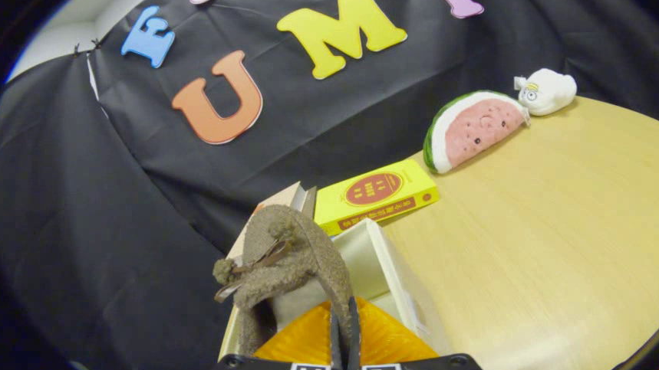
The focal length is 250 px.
Find the open white storage box. Give the pixel, then the depth in cm.
Answer:
column 393, row 269, 19.8 cm
Where in the image do you see the small white plush toy, and how far from the camera (in cm)?
Answer:
column 546, row 91, 40.5 cm
Does the photo show a yellow book?
Answer:
Yep.
